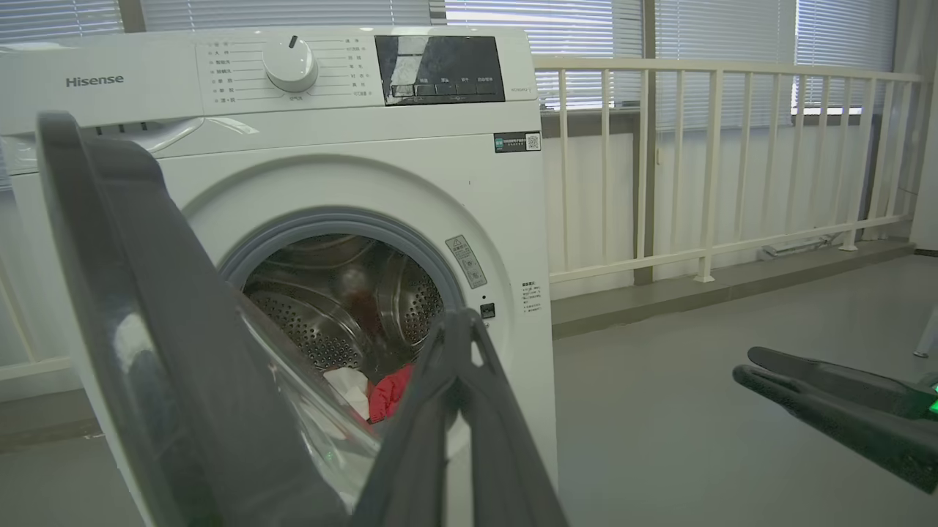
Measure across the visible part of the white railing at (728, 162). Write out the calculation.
Actual span ≈ 79.8 cm
Edges: (728, 62), (728, 252)
Span in pixels = 252 − 62 = 190 px
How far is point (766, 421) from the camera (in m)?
0.822
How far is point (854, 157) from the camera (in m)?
1.706
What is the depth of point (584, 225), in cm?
146.4
